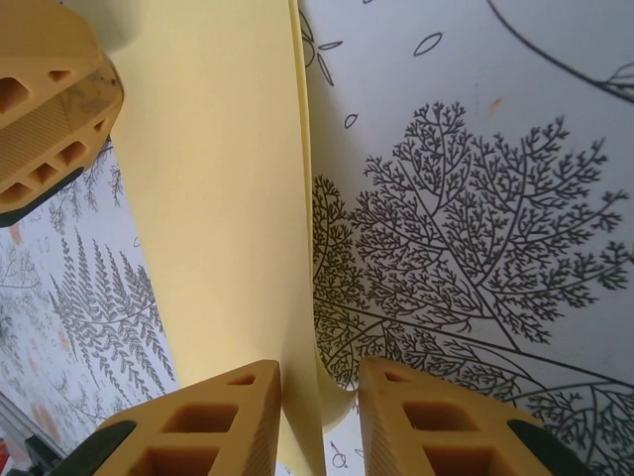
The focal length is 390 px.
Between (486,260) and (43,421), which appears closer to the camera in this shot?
(486,260)

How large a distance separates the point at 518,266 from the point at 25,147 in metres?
0.14

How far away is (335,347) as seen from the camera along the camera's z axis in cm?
10.7

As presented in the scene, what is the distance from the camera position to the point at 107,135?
14.3 cm

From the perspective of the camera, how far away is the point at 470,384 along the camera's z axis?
0.09 m

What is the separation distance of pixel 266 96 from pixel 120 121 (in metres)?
0.07

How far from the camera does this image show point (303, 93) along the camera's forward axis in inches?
3.51

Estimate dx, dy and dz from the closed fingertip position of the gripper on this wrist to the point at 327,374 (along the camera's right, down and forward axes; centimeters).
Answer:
(0.2, 0.5, 1.7)

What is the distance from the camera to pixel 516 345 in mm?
77

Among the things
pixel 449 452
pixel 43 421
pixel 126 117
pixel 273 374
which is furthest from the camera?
pixel 43 421

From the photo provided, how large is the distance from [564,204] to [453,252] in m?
0.02

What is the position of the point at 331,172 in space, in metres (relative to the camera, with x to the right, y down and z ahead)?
(0.003, -0.015, 0.092)

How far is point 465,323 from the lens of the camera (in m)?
0.08

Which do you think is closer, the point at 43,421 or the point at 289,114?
the point at 289,114

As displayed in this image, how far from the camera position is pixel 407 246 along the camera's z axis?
8.5 cm

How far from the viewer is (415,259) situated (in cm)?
8.5

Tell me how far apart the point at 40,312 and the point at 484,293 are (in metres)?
0.31

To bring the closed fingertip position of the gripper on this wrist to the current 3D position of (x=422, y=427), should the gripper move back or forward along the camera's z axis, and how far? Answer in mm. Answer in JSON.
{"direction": "back", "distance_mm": 19}

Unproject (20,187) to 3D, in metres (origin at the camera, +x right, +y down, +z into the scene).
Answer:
(-0.103, -0.017, 0.134)

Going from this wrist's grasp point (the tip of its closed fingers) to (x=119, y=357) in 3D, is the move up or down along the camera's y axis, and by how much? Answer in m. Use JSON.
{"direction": "down", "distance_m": 0.030}

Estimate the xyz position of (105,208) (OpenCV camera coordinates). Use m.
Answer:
(-0.092, -0.012, 0.168)

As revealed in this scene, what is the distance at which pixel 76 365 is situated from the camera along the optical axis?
0.26 m

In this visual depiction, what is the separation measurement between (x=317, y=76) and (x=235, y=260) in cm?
5.9

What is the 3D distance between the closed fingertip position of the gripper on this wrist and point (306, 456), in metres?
0.03

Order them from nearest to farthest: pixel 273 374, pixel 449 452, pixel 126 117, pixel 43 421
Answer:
pixel 449 452 → pixel 273 374 → pixel 126 117 → pixel 43 421

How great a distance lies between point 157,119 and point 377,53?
81 mm
